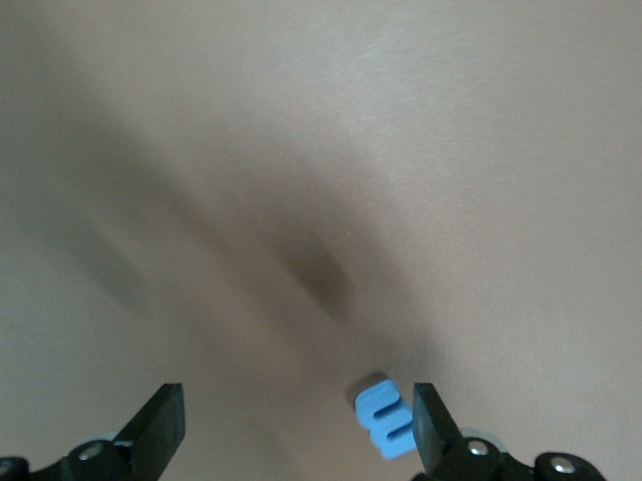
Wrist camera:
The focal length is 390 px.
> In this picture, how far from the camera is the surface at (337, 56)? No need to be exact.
155 millimeters
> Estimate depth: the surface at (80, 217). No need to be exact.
172 millimeters
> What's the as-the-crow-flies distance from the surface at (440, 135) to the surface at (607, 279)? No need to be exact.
102 millimeters
